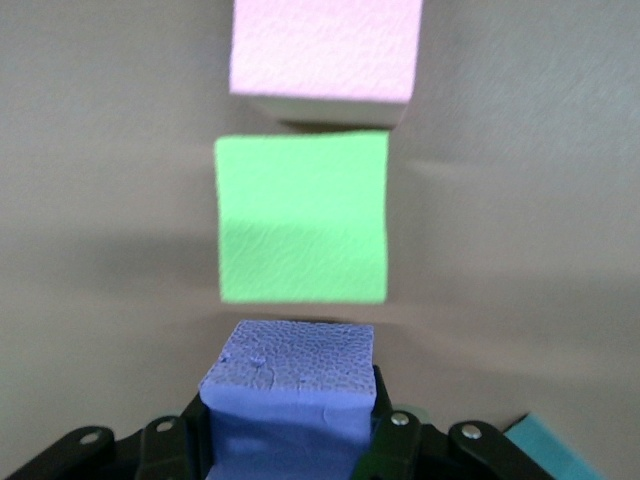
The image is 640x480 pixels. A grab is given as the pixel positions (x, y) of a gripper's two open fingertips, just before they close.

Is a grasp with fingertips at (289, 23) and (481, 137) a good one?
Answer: No

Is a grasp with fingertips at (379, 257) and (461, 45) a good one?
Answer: No

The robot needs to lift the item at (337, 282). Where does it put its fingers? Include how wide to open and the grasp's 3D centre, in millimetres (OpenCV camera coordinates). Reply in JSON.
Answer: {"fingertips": [[280, 305], [353, 111]], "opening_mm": 89, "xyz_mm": [-3, -12, 165]}

